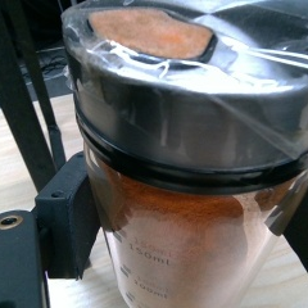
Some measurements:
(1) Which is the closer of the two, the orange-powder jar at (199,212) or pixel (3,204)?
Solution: Measured from the camera, the closer of the orange-powder jar at (199,212) and pixel (3,204) is the orange-powder jar at (199,212).
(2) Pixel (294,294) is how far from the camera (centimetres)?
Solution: From where the picture was taken, pixel (294,294) is about 18.2 centimetres away.
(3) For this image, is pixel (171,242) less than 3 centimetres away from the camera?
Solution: No
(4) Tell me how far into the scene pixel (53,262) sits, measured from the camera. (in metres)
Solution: From the viewpoint of this photo, pixel (53,262) is 0.077 metres away.
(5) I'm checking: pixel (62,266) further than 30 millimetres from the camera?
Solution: Yes
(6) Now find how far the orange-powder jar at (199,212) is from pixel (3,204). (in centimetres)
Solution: The distance of pixel (3,204) from the orange-powder jar at (199,212) is about 25.0 centimetres.
